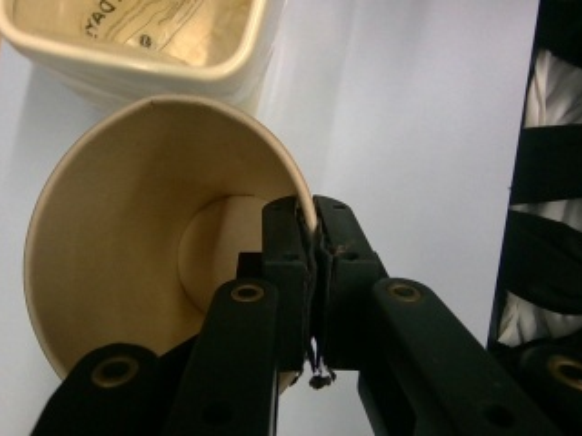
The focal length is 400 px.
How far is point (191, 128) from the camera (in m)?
0.117
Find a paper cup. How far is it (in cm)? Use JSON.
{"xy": [162, 186], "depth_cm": 16.5}
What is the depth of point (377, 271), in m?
0.080
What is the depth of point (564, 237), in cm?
34.9
